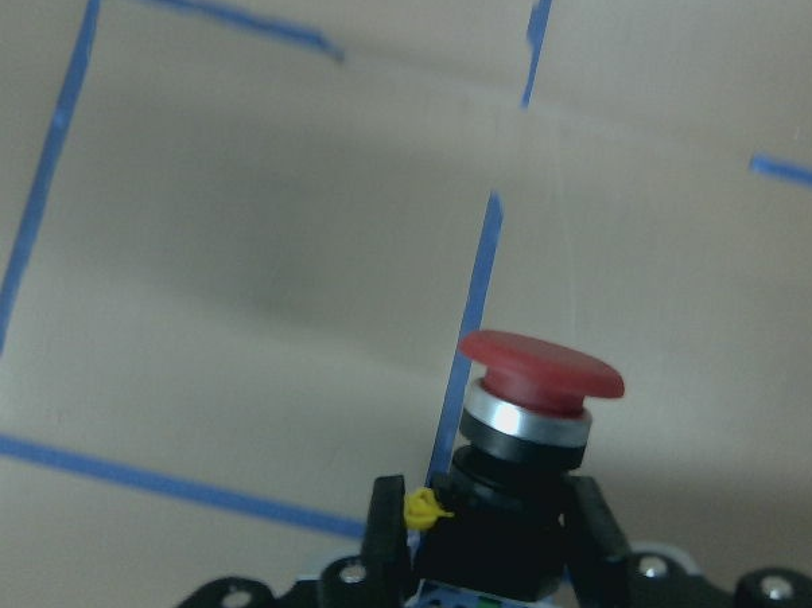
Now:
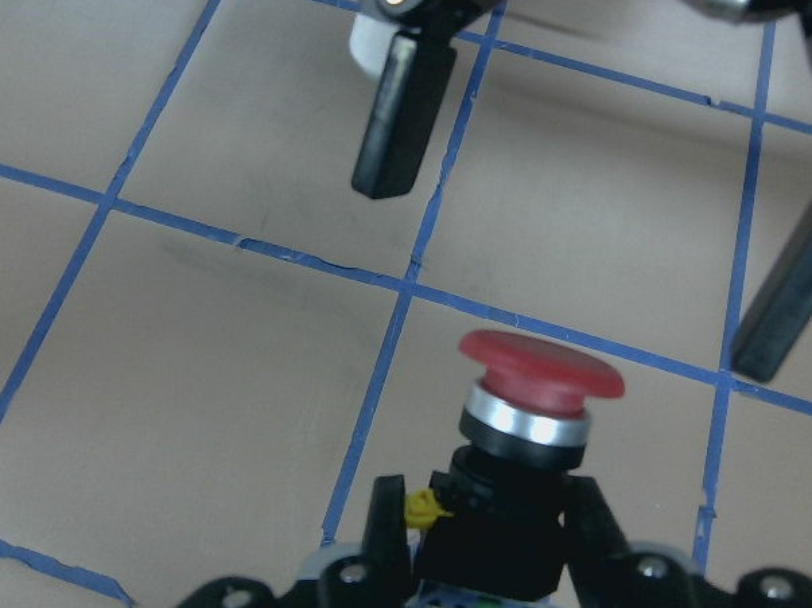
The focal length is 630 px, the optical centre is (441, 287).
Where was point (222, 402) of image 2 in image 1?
out of view
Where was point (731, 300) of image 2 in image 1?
out of view
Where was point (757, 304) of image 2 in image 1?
moved
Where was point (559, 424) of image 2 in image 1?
moved
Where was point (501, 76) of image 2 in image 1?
out of view
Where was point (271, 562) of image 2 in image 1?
[486, 34]
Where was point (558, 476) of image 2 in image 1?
on the gripper
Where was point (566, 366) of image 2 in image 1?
moved
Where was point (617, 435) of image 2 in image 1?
out of view
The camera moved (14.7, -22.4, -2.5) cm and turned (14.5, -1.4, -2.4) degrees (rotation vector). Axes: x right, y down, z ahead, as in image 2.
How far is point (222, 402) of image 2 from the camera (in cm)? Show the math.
In image 1: out of view, so can't triangulate
Estimated depth ~ 43.4 cm
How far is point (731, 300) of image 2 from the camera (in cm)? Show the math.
In image 1: out of view, so can't triangulate
Estimated depth ~ 47.6 cm
